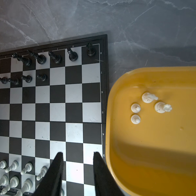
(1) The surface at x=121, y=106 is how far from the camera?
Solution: roughly 224 mm
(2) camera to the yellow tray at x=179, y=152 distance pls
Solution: roughly 215 mm
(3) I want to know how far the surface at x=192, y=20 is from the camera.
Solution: roughly 225 mm
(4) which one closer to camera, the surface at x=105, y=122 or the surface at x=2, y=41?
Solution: the surface at x=105, y=122
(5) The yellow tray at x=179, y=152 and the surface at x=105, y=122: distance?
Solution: roughly 129 mm
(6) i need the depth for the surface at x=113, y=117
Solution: roughly 222 mm
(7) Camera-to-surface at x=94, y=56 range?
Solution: roughly 216 mm
